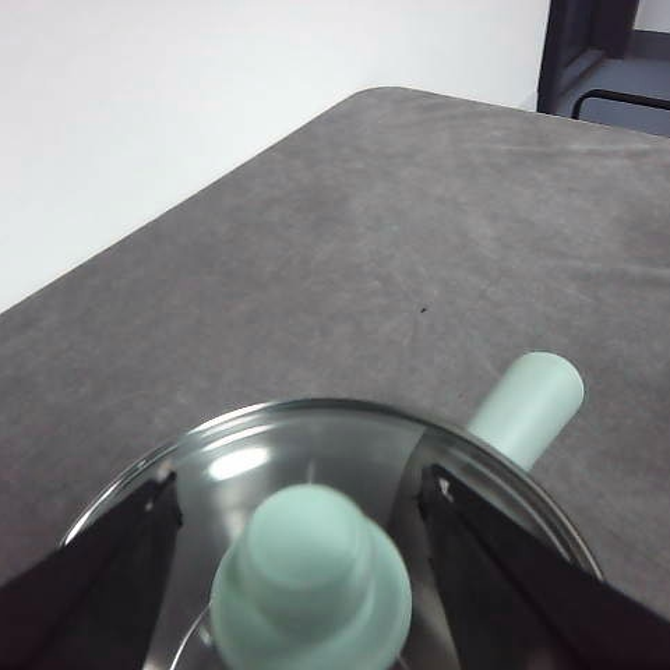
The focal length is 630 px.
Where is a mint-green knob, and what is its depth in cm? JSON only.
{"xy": [311, 582], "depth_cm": 13.7}
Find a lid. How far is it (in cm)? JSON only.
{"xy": [367, 450], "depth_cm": 22.1}
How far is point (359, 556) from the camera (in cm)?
14.3
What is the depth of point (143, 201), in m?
0.596
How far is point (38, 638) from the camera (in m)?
0.072
